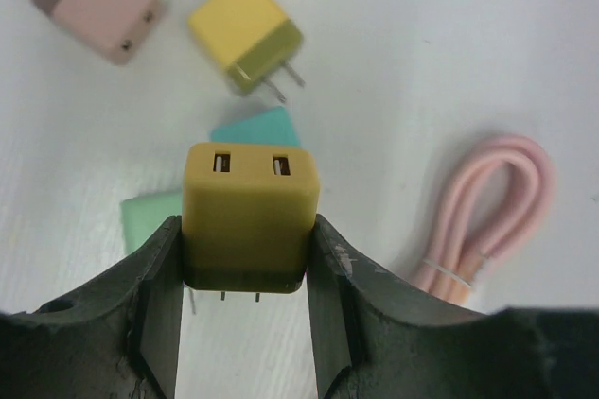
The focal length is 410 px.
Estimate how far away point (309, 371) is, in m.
0.222
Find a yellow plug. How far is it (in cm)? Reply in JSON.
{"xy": [251, 183], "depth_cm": 11.2}
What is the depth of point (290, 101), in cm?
22.3
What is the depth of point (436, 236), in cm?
22.2
